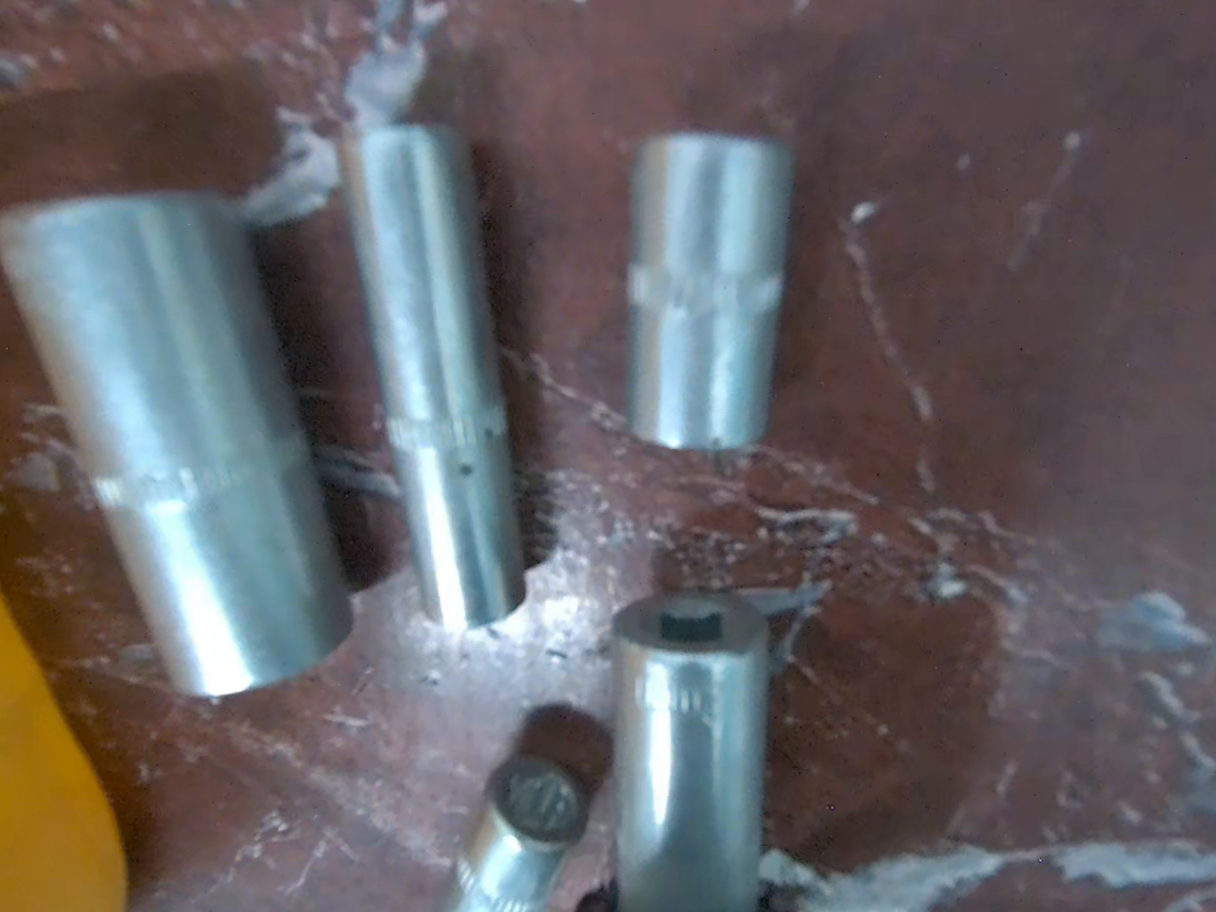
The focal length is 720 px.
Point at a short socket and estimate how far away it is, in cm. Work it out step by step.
Location: (529, 829)
Opposite edges: (464, 848), (552, 884)
Apparent span = √((552 - 464)² + (884 - 848)²) = 95 px
Physical span ≈ 1.2 cm
Distance = focal length × physical span / apparent span = 720 × 1.2 / 95 = 9.1 cm
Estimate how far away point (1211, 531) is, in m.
0.075
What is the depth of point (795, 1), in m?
0.064
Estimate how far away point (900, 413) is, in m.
0.076
